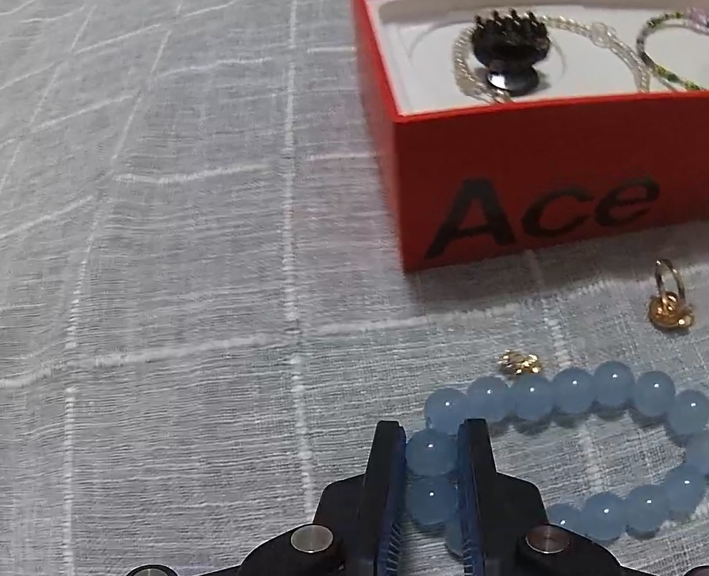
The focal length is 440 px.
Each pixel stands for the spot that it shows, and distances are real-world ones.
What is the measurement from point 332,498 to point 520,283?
0.261 ft

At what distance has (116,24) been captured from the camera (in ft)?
0.777

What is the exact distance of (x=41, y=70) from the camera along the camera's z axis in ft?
0.737

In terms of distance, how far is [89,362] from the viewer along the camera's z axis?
0.442 feet

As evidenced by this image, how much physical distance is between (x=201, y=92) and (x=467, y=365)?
15.3cm

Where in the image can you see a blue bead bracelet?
(623, 455)

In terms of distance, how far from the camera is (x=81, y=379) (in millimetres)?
133

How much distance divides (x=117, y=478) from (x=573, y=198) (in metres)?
0.139

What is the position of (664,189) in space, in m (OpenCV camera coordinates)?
(0.088, -0.029, 0.126)

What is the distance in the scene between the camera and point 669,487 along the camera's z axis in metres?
0.099

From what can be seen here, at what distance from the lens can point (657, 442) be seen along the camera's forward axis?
107 mm

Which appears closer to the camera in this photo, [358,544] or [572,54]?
[358,544]

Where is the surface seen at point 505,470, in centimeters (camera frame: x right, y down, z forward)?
(3.4, 4.2, 11.0)

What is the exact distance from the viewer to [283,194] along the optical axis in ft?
0.530

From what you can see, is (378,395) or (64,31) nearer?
(378,395)

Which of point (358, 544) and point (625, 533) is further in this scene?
point (625, 533)

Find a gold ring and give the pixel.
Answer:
[669,304]

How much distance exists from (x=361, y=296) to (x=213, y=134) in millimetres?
91

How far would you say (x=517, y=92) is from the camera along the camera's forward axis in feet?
0.416
